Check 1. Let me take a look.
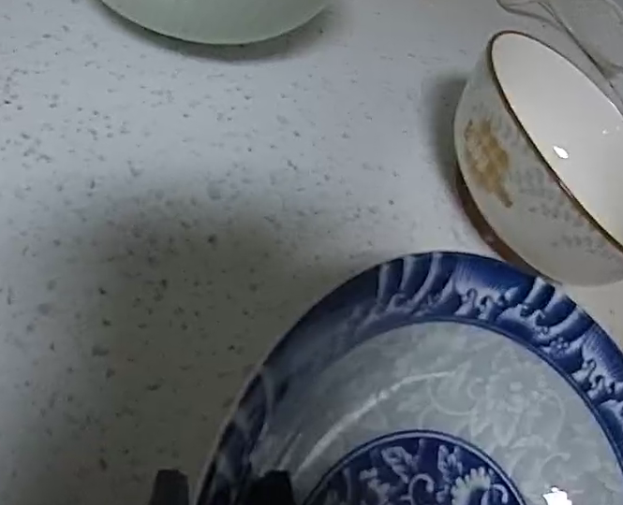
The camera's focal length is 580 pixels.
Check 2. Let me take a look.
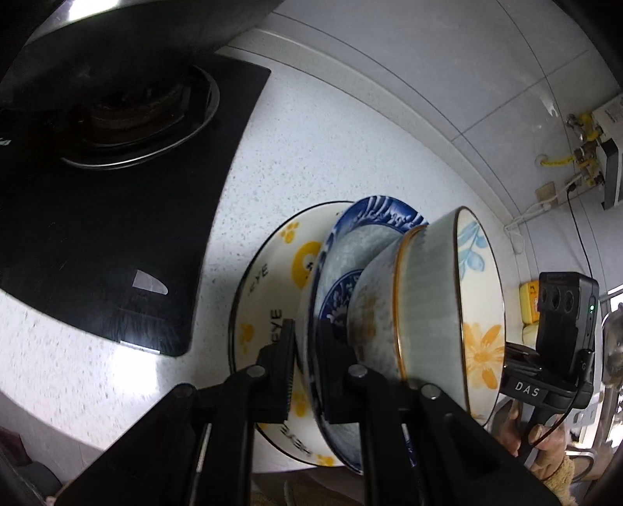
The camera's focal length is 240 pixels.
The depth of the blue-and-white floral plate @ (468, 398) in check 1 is 16.1 centimetres.
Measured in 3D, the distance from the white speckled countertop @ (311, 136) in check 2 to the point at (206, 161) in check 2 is 14.2 centimetres.
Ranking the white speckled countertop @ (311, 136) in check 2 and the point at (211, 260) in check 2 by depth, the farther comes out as the white speckled countertop @ (311, 136) in check 2.
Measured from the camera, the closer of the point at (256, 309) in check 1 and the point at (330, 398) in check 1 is the point at (330, 398) in check 1.
